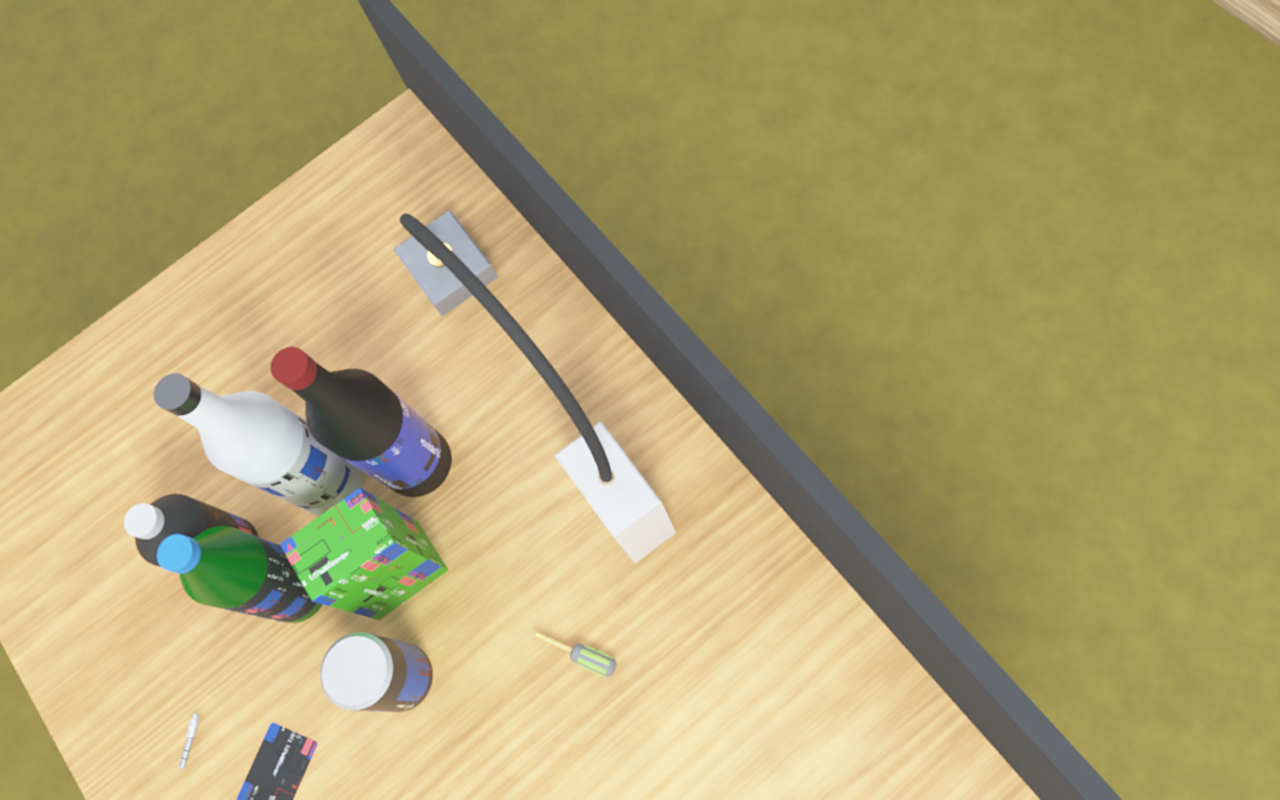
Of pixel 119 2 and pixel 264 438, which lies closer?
pixel 264 438

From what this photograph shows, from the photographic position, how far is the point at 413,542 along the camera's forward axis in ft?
3.133

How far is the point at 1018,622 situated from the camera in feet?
5.605

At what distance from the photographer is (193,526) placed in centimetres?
94.9

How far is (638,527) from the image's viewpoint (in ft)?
2.938

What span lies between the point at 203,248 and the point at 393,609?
49.2cm

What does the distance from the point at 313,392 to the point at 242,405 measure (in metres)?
0.095

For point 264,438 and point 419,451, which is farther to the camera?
point 419,451

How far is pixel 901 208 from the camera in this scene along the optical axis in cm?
196.6

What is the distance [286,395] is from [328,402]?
1.008 ft

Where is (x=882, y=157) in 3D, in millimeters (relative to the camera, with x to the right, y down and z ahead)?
(477, -477, 2004)

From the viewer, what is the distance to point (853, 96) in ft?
6.738

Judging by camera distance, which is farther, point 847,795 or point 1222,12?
point 1222,12

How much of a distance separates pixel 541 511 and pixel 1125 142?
150.7 cm

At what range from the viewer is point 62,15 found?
2.371 metres

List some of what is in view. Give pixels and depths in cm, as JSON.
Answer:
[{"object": "screwdriver", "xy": [585, 656], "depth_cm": 96.7}, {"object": "plug", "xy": [189, 739], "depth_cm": 99.9}]

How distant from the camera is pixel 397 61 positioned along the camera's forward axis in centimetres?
114.2

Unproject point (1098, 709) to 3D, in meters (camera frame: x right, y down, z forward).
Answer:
(0.744, 0.502, 1.653)
